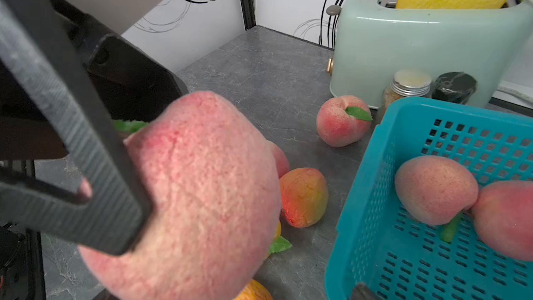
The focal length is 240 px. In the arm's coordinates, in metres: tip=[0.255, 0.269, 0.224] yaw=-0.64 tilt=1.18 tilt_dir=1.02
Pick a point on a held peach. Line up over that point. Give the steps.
Held peach: pixel (198, 204)
Where the gripper would land: (237, 271)
Error right in the image ≈ -0.001 m
Error up in the image ≈ 0.005 m
Image right, in the arm's axes = (cos(yaw), sin(yaw)) = (cos(-0.64), sin(-0.64)) = (0.802, -0.597)
Image up, in the arm's axes = (-sin(yaw), cos(yaw)) = (0.597, 0.802)
Move = error right · image right + error up · image up = -0.001 · (0.802, -0.597) + 0.005 · (0.597, 0.802) = (0.002, 0.005) m
Goal = tip + move = (0.255, 0.269) + (0.002, 0.005) = (0.257, 0.274) m
Distance to move = √(0.002² + 0.005²) = 0.005 m
Lined up before moving (within 0.02 m)? 0.005 < 0.02, so yes
